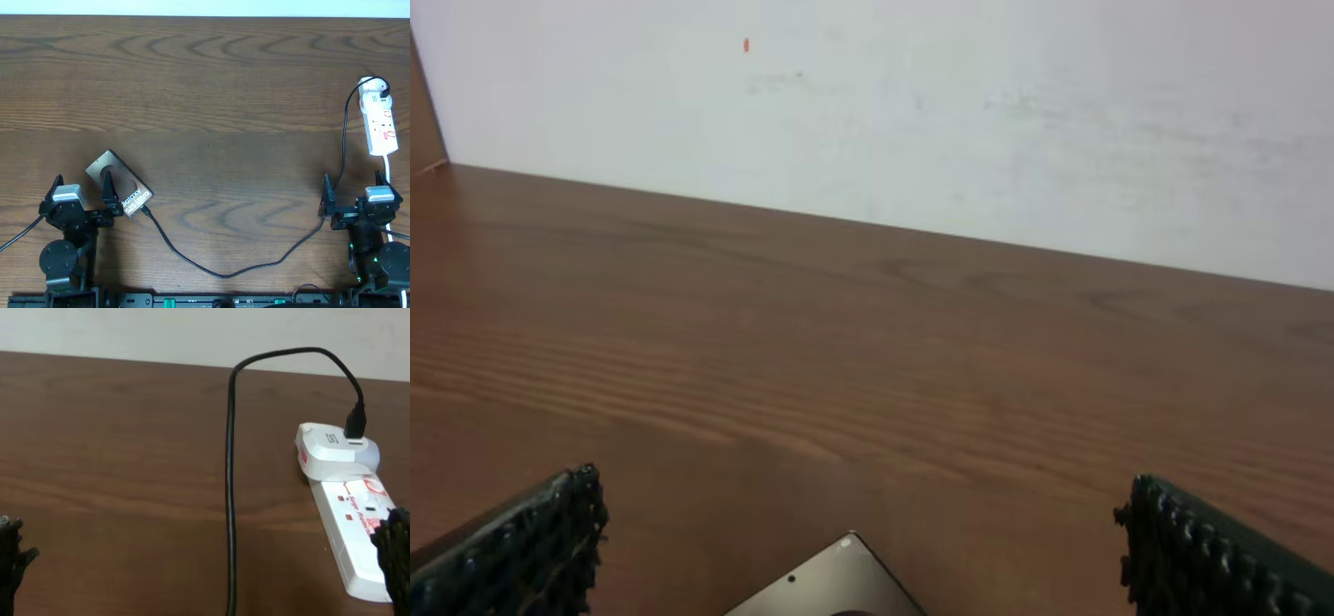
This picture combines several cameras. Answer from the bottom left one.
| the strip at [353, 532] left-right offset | right by 12.8 centimetres |
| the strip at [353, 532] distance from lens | 28.6 centimetres |
